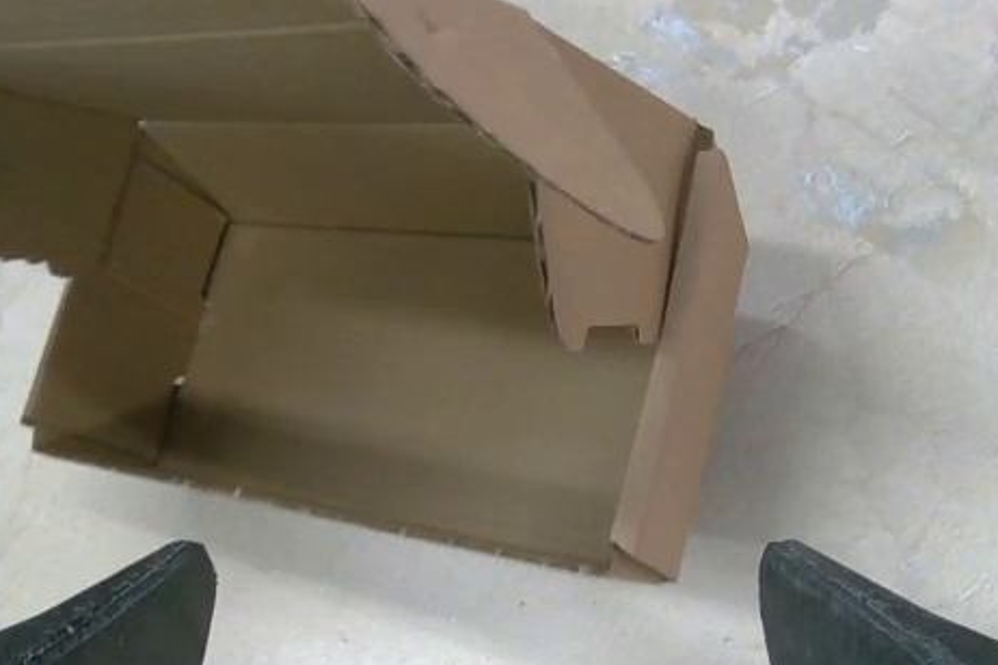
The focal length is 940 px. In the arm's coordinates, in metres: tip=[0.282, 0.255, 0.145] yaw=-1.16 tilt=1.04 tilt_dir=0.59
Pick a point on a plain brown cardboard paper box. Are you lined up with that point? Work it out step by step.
Plain brown cardboard paper box: at (383, 223)
Where the gripper would land if lowered vertically: (624, 566)
Gap right in the picture ≈ -0.067 m
Gap up in the picture ≈ 0.103 m
Picture right, in the arm's axes = (cos(yaw), sin(yaw)) = (cos(-1.16), sin(-1.16)) = (0.399, -0.917)
Picture up, in the arm's axes = (-sin(yaw), cos(yaw)) = (0.917, 0.399)
Move = gap right × picture right + gap up × picture up = -0.067 × (0.399, -0.917) + 0.103 × (0.917, 0.399) = (0.068, 0.103) m
New position = tip + move = (0.282, 0.255) + (0.068, 0.103) = (0.350, 0.358) m
Length of the move = √(0.068² + 0.103²) = 0.123 m
Lined up (within 0.02 m)? 0.123 ≥ 0.02, so no
